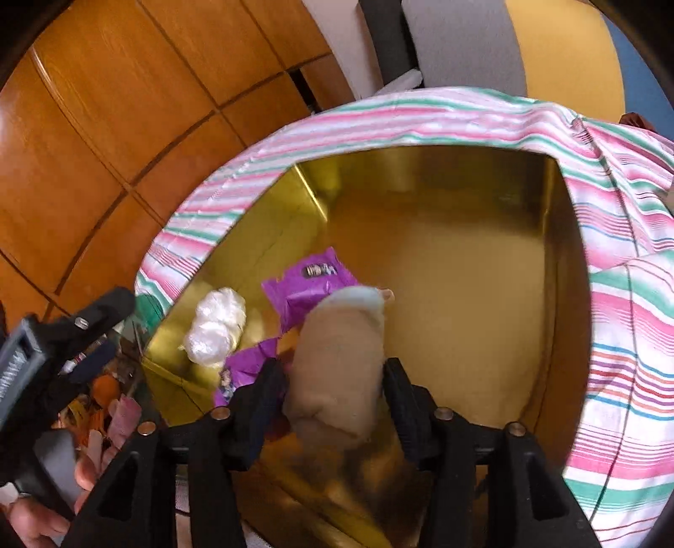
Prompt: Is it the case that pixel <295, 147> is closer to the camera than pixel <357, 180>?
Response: nope

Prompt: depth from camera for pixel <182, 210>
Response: It's about 59 cm away.

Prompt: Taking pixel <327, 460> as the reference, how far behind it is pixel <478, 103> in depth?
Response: Pixel <478, 103> sits 15 cm further back.

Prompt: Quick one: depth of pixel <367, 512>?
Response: I'd estimate 11 cm.

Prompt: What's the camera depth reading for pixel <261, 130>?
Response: About 80 cm from the camera.

